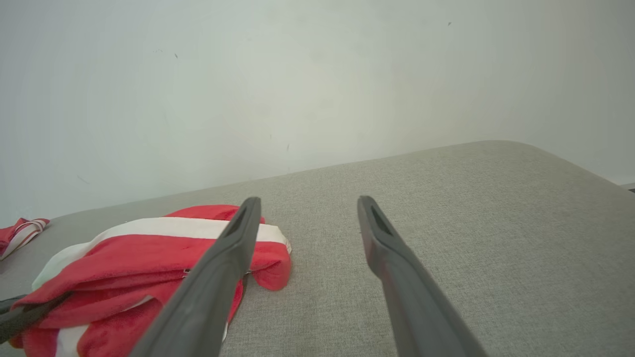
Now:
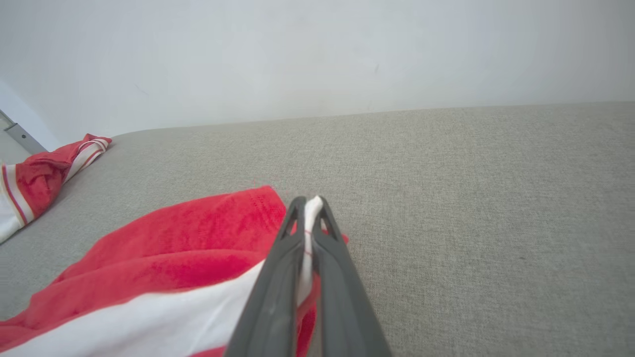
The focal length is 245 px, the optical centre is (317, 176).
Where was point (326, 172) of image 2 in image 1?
hidden
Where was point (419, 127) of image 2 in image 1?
[315, 178]
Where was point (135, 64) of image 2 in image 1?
[76, 154]
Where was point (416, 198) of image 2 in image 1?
[307, 216]
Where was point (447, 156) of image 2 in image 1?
[328, 191]
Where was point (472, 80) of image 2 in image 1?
[355, 147]
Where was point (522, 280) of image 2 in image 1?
[361, 244]
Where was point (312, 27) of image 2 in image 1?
[238, 119]
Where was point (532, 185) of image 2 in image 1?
[373, 198]
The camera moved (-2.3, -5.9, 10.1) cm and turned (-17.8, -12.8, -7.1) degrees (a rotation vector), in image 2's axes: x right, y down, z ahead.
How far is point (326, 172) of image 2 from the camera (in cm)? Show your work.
In image 1: hidden, so can't triangulate
Depth by eye ≈ 23.7 cm
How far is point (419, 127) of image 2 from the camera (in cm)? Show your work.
In image 1: (315, 178)
Lens distortion: small
Without the rotation = (315, 178) rotated by (17.8, 12.8, 7.1) degrees = (377, 102)
Shift in x = 377 − 419 = -42 px
Pixels from centre = 377 − 317 = 60 px
Depth = (focal length × move right − pixels from centre × move ahead) / shift = (245 × (-2.3) − 60 × 10.1) / (-42) = (-563.5 − 606) / (-42) = -1169.5 / (-42) = 27.8 cm
